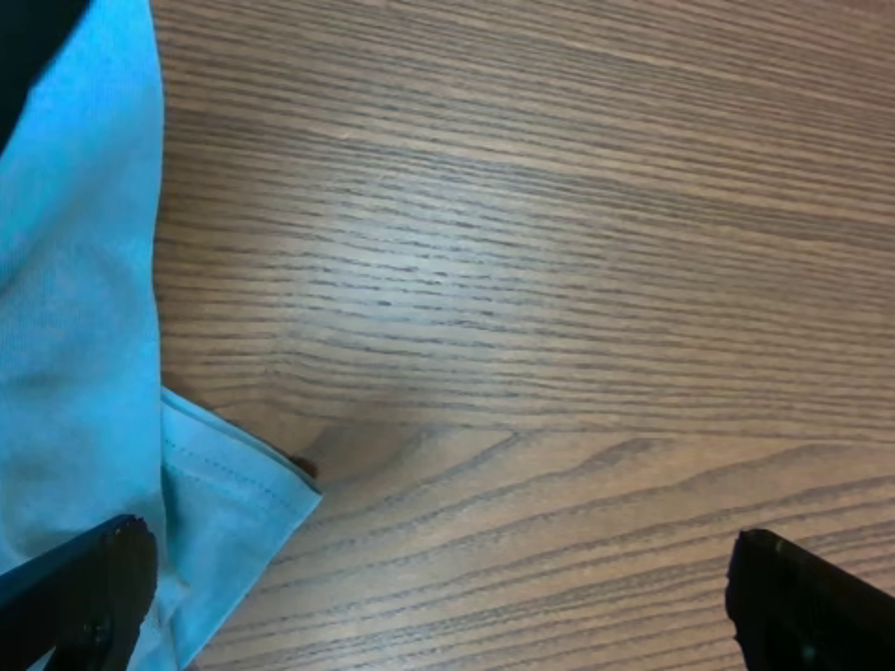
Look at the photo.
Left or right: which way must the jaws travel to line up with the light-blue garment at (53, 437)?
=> left
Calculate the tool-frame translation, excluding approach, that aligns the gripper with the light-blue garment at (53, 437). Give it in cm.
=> left 10.5, down 2.3
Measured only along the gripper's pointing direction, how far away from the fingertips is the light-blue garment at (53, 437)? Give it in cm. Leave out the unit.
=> 6.2
